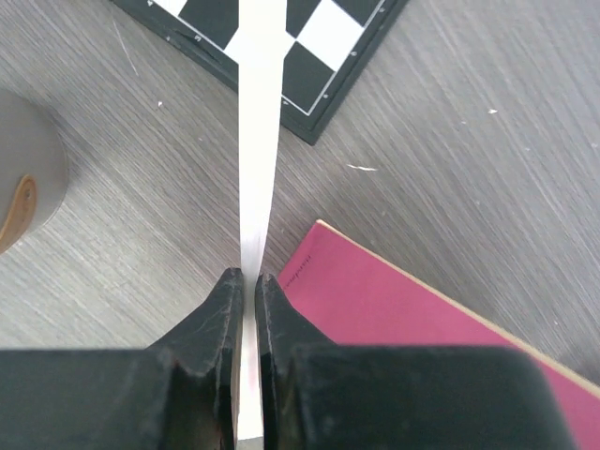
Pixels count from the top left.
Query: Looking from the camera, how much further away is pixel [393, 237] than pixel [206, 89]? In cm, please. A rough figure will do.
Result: 6 centimetres
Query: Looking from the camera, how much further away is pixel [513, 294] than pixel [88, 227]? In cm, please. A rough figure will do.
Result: 12 centimetres
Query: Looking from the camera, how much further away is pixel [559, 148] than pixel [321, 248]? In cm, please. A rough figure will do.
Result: 9 centimetres
